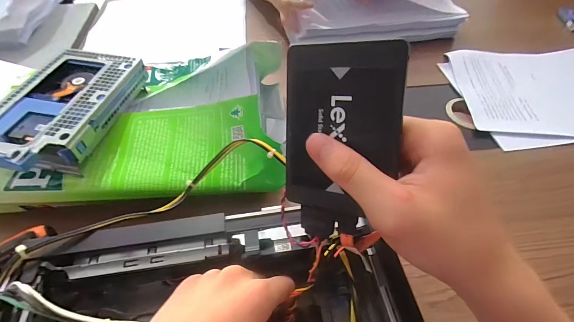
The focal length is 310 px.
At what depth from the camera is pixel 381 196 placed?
0.506 ft

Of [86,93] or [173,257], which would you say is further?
[86,93]

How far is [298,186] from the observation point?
205 millimetres

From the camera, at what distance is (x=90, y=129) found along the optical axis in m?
0.33

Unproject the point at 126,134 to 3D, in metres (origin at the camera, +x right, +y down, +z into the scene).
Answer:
(-0.187, -0.031, 0.363)

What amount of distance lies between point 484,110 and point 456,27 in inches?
9.26

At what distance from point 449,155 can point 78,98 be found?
374mm

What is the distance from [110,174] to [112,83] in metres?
0.11

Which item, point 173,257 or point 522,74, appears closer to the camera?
point 173,257

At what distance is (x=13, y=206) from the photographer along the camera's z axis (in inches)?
13.53

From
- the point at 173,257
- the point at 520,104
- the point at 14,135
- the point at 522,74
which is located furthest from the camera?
the point at 522,74

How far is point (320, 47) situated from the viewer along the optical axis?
17.9cm

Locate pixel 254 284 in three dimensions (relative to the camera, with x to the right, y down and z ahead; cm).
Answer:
(-2.3, 8.7, 21.9)

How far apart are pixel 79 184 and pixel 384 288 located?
322mm

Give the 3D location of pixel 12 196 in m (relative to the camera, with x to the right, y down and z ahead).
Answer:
(-0.294, 0.038, 0.335)

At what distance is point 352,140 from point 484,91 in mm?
476

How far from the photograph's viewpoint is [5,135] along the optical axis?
318 millimetres

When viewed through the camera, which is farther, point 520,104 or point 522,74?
point 522,74

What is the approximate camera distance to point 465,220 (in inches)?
5.90

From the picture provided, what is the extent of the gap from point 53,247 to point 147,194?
10.2 cm

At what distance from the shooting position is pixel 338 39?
0.60m

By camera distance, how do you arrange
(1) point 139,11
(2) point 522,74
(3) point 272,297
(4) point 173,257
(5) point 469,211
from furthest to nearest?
(1) point 139,11, (2) point 522,74, (4) point 173,257, (3) point 272,297, (5) point 469,211

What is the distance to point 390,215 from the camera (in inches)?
5.93
